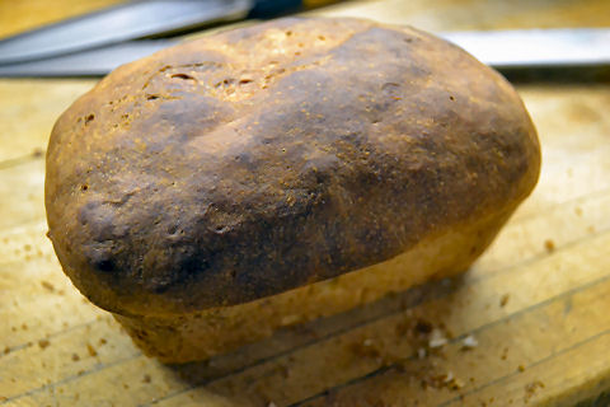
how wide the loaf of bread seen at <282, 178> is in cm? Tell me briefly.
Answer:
Somewhere near 13 cm.
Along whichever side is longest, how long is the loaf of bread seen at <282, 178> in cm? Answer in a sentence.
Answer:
It comes to about 21 cm.
